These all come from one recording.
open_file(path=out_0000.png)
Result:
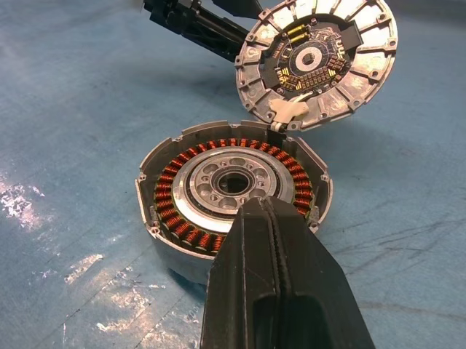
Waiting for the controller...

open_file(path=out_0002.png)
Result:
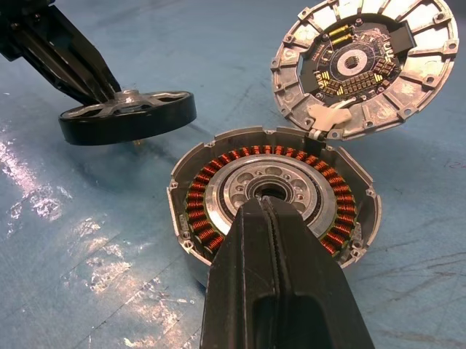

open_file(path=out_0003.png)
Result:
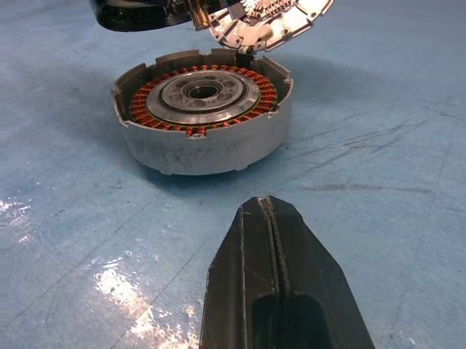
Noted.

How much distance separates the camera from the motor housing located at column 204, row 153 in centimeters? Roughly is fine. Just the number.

13

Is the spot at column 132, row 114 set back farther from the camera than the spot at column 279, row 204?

yes

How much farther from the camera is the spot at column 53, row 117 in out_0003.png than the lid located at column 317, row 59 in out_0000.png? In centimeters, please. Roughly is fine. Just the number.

3

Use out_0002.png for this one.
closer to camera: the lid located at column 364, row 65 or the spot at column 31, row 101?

lid located at column 364, row 65

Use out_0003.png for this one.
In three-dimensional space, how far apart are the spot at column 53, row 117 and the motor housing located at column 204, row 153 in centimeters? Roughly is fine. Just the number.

14

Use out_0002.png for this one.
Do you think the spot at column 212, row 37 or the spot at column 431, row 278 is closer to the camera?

spot at column 431, row 278

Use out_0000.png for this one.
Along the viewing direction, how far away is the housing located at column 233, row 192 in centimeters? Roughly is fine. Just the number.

15

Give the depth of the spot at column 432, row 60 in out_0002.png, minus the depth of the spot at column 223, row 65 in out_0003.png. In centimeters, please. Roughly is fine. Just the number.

-5

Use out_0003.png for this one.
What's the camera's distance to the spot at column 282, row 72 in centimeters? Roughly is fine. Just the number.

16

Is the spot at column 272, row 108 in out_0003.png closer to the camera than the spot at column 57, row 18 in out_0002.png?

yes

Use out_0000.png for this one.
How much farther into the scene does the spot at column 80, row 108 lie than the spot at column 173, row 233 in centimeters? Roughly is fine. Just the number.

13

